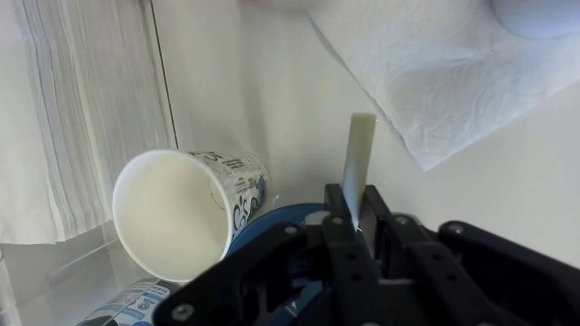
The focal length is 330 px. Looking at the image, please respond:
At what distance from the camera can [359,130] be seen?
0.15m

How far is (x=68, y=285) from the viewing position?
0.36m

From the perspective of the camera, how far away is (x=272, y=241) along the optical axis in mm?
114

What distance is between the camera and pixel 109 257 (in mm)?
396

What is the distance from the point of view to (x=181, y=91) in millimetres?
330

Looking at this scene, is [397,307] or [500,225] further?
[500,225]

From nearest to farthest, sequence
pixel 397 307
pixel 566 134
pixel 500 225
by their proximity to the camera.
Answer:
pixel 397 307, pixel 566 134, pixel 500 225

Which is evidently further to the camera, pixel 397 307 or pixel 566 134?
pixel 566 134

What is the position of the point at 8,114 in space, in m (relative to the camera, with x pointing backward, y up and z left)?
(-0.215, 0.033, 0.183)

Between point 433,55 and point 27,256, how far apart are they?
1.370 ft

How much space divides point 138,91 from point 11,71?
98 millimetres

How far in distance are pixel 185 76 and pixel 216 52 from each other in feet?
0.14

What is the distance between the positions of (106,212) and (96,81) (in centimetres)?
10.3

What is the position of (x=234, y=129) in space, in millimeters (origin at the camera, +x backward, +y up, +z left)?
(-322, 35, 55)

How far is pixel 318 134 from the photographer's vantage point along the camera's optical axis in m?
0.30

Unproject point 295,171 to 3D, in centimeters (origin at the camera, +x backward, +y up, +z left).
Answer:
(-31.4, -0.6, -0.3)

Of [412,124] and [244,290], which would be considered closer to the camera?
[244,290]

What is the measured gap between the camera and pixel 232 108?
1.045ft

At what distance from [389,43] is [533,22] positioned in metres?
0.10

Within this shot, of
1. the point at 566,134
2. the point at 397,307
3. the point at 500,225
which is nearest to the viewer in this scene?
the point at 397,307

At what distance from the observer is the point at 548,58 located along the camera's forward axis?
0.801ft

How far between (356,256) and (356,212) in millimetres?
66

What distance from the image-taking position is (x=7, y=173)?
0.714ft
